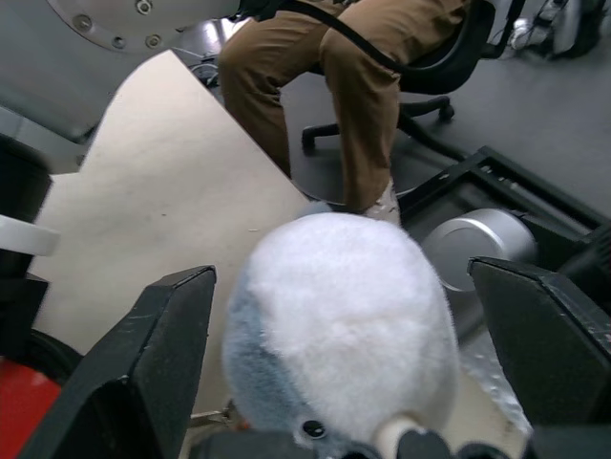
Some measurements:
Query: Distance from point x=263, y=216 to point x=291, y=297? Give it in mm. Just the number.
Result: 108
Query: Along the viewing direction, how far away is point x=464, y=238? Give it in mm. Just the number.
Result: 322
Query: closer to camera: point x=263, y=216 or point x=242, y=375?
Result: point x=242, y=375
